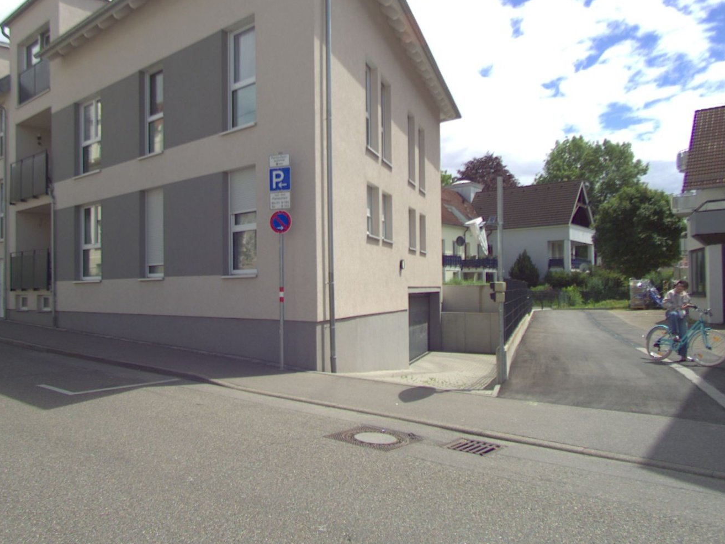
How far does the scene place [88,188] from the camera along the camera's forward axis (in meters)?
14.4

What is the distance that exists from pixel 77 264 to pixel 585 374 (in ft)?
43.2

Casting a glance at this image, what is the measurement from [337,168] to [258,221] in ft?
5.98

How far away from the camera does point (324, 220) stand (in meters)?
10.00

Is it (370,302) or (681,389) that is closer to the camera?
(681,389)

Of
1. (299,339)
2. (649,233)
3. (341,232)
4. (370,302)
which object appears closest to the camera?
(299,339)

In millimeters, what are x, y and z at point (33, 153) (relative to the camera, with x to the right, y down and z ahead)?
(-11374, -3996, 17947)

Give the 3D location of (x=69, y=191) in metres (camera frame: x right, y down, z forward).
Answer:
(-8.46, -2.28, 15.09)

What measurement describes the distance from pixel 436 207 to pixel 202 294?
11.9m

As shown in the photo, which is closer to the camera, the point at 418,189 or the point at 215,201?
the point at 215,201

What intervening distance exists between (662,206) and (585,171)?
26.3 metres

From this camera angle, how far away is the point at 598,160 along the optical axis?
68.5m

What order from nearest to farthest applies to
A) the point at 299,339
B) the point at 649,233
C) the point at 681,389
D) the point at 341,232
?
the point at 681,389 < the point at 299,339 < the point at 341,232 < the point at 649,233

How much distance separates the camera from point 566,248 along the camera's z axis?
51872 millimetres

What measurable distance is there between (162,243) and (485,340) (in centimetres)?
1270

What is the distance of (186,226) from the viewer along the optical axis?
1184cm

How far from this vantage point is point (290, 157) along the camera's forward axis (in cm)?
975

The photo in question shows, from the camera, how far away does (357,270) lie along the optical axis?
11.8 metres

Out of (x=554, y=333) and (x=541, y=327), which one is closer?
(x=554, y=333)

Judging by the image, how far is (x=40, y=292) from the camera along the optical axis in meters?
16.1

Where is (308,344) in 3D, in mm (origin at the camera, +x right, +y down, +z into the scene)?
(-975, 1263, 9747)

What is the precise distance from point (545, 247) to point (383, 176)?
1656 inches

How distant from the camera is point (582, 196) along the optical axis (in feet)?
184
